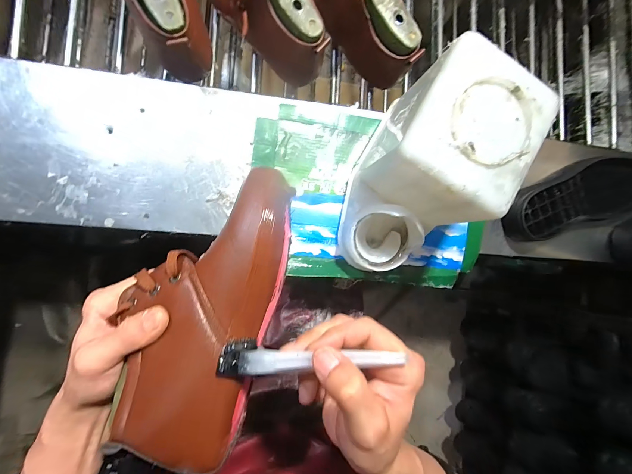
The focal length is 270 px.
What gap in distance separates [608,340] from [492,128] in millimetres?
790

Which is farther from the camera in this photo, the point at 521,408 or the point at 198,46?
the point at 521,408

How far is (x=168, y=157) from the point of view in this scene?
382 mm

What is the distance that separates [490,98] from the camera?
263 millimetres

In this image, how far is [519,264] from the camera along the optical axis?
1.029 meters

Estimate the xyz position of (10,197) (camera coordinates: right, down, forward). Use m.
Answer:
(-0.398, -0.051, 0.352)

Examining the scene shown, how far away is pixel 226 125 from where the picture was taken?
1.273 ft

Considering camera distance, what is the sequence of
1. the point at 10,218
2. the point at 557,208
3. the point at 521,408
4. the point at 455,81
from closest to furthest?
the point at 455,81, the point at 10,218, the point at 557,208, the point at 521,408

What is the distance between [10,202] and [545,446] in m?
1.275

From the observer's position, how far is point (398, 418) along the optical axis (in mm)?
192

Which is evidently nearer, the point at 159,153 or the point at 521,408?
the point at 159,153

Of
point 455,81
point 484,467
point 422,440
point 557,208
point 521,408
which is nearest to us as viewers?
point 455,81

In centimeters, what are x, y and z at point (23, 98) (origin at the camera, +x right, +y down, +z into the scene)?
(-38.6, -18.3, 35.8)

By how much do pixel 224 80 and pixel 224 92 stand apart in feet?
1.372

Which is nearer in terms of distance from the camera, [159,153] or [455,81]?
[455,81]

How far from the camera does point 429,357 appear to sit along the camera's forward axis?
3.889ft

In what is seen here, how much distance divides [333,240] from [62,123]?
1.310 feet

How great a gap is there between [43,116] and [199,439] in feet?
1.459

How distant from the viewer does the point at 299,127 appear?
39.5cm

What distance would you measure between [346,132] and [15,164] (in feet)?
1.454

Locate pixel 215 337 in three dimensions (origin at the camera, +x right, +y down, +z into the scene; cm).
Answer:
(-8.0, 8.0, 21.6)

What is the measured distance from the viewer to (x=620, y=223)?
0.506m

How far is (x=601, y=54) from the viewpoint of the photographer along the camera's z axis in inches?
26.51
